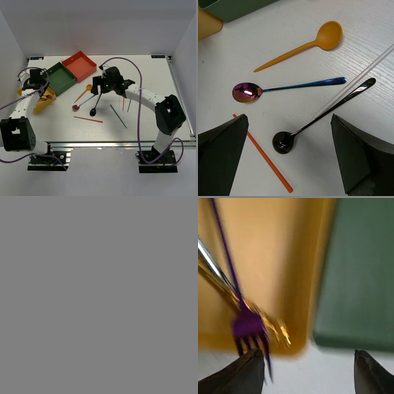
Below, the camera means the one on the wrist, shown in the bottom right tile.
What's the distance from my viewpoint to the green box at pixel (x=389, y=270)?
31.9 centimetres
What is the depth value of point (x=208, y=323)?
26.0 centimetres
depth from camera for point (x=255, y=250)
26.9 centimetres
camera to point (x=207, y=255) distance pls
25.3 centimetres
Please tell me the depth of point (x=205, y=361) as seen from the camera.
26.4 centimetres
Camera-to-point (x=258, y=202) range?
26.7 centimetres
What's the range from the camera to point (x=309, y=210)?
28.2 centimetres
